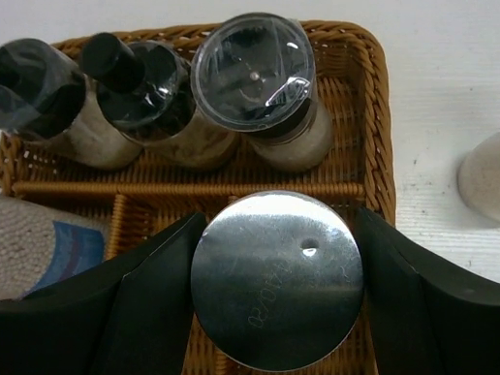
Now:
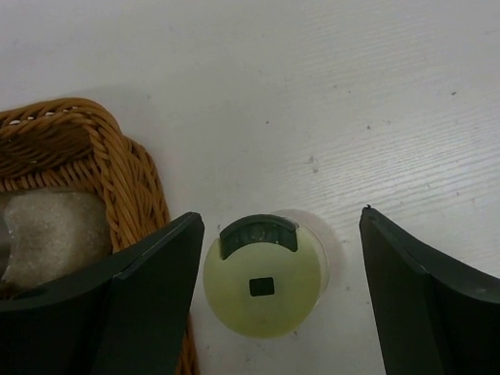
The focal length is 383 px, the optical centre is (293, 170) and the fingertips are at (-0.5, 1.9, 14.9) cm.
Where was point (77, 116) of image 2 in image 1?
[351, 36]
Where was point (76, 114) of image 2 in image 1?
[350, 34]
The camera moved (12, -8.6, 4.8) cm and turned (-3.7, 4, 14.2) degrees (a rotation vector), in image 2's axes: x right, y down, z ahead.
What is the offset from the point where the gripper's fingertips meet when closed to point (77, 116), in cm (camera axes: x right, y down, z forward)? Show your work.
In image 1: (351, 36)
Lens distortion: small
Corrected for the turn = (351, 36) rotated by (3.7, -4, -14.2) degrees = (287, 1)
Disparity in x = 287 - 77 = 210 px
Pixels from centre = 287 - 293 = -6 px
Depth = (focal length * move right - pixels from centre * move ahead) / disparity = (383 * 12 - (-6) * 4.8) / 210 = (4596 - (-28.8)) / 210 = 4624.8 / 210 = 22.0 cm
Right of the camera ~ -12.6 cm
Down from the camera ~ -3.1 cm
From the fingertips = (right, down, depth) - fingertips = (-12.6, -3.1, 22.0) - (-0.5, 1.9, 14.9) = (-12.1, -5.0, 7.1) cm
Between the fingers? no
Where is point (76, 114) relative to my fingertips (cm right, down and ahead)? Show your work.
In image 1: (350, 34)
Lens distortion: small
Corrected for the turn = (350, 34) rotated by (3.7, -4, -14.2) degrees = (285, 0)
Disparity in x = 285 - 76 = 209 px
Pixels from centre = 285 - 293 = -8 px
Depth = (focal length * move right - pixels from centre * move ahead) / disparity = (383 * 12 - (-8) * 4.8) / 209 = (4596 - (-38.4)) / 209 = 4634.4 / 209 = 22.2 cm
Right of the camera ~ -12.8 cm
Down from the camera ~ -3.2 cm
From the fingertips = (right, down, depth) - fingertips = (-12.8, -3.2, 22.2) - (-0.5, 1.9, 14.9) = (-12.3, -5.1, 7.3) cm
Between the fingers? no
